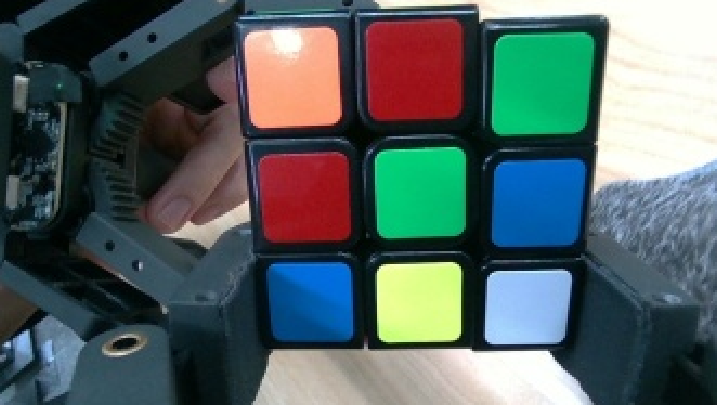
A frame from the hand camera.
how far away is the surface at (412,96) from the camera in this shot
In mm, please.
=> That's 70 millimeters.
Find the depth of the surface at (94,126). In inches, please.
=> It's 5.6 inches away.
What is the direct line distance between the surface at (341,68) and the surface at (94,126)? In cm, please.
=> Just about 10.5 centimeters.
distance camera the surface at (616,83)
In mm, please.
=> That's 270 millimeters.
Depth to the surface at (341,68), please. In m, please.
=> The camera is 0.069 meters from the surface at (341,68).
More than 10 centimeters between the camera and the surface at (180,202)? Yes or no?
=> yes
